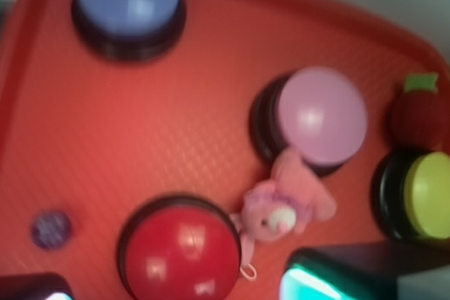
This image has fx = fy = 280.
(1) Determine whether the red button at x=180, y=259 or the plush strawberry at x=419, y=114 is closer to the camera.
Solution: red button
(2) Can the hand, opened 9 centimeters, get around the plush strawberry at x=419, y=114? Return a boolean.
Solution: true
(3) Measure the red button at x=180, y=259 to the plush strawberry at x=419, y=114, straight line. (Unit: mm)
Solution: 215
